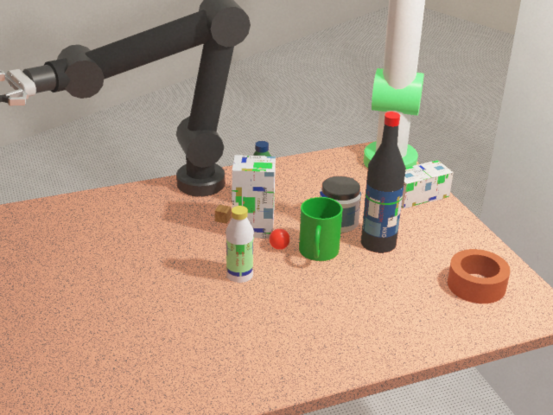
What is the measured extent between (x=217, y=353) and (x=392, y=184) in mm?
485

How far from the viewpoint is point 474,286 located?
1.568 metres

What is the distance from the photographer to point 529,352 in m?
2.338

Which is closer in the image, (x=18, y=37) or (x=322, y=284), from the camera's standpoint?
(x=322, y=284)

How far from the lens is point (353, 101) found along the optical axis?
4295 mm

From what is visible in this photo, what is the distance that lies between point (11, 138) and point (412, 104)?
97.24 inches

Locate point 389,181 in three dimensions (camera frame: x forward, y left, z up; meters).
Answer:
(1.625, -0.223, 0.052)

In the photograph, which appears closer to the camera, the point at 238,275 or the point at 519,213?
the point at 238,275

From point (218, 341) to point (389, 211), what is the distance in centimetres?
44.6

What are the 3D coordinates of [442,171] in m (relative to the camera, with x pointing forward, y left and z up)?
(1.878, -0.380, 0.082)

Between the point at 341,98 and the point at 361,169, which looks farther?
the point at 341,98

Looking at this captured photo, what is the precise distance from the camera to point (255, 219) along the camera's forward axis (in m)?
1.728

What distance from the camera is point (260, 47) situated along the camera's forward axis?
4814 mm

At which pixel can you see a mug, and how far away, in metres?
(320, 232), 1.630 metres

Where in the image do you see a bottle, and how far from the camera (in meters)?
(384,191), 1.639 meters

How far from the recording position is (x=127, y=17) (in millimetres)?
4029

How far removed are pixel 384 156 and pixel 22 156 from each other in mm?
2519

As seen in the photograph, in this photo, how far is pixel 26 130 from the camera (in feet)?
12.664

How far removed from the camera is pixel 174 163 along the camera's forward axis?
370.0 cm
